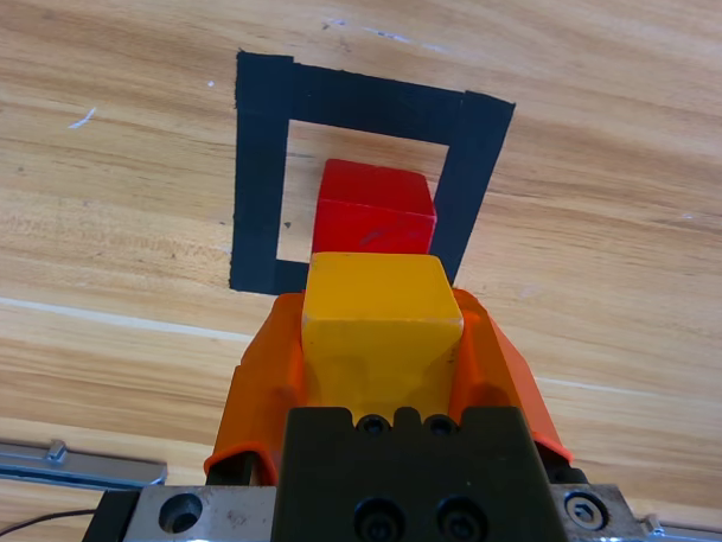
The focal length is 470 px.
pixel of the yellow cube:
381,304
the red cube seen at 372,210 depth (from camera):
15 centimeters
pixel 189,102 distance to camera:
17 centimeters
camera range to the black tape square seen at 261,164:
19 centimeters
